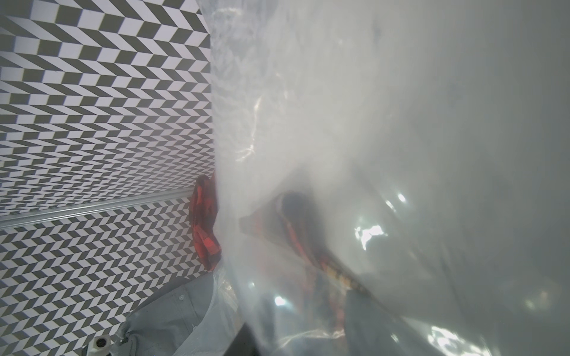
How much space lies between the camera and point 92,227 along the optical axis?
2.284 ft

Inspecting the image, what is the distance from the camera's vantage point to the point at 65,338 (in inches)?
24.57

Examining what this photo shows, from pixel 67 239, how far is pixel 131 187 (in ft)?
0.776

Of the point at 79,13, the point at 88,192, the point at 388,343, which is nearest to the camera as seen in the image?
the point at 388,343

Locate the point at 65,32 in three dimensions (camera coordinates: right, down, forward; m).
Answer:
(-0.267, -0.165, 0.238)

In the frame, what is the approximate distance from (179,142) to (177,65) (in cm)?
25.6

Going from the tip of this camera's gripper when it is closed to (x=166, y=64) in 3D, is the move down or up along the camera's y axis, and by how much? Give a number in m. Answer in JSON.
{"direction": "up", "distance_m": 0.223}

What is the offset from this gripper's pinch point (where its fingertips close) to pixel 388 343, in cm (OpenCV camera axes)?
(3.0, -0.4, -3.4)

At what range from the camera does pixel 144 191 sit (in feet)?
2.526

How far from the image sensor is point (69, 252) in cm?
65.9

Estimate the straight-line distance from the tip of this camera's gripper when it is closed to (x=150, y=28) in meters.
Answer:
0.343

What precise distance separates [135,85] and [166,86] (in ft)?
0.148

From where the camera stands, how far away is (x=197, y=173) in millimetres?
770

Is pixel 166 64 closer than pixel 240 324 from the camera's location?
No

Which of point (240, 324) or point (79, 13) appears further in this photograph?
point (79, 13)

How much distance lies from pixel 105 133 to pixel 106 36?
0.236 metres

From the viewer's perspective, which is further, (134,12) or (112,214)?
(112,214)

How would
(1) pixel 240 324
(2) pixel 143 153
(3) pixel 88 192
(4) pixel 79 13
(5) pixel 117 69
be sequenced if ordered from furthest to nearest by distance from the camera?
(3) pixel 88 192
(2) pixel 143 153
(5) pixel 117 69
(4) pixel 79 13
(1) pixel 240 324

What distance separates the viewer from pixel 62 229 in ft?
2.148

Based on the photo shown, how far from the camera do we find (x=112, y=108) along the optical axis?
1.194ft

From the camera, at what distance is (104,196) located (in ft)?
2.317

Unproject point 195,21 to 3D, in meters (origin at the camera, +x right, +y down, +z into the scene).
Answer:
(-0.128, -0.204, 0.273)

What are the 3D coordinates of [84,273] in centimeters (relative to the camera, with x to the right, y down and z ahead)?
(-68.9, 29.1, 67.2)

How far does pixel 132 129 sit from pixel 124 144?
68 mm

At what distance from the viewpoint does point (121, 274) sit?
0.726 meters

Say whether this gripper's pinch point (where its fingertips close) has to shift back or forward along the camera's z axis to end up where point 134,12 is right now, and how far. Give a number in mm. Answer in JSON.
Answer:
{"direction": "forward", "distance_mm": 145}

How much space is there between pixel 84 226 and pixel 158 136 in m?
0.499
